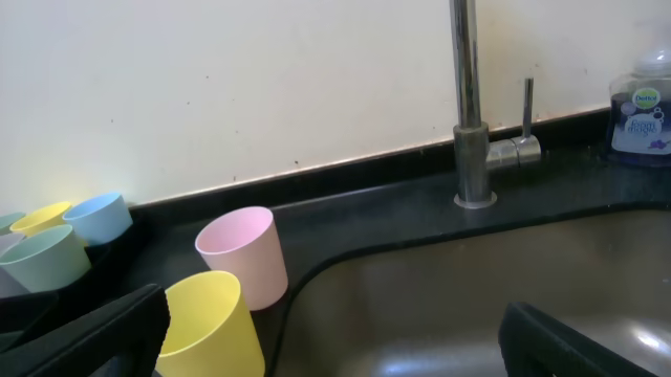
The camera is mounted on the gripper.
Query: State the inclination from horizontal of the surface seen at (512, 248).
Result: 85°
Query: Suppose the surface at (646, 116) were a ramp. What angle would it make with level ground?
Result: 81°
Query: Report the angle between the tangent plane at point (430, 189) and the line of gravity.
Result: 90°
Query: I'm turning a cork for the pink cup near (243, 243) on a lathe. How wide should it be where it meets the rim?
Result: 68 mm
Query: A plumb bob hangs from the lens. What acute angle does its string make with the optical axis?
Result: 63°
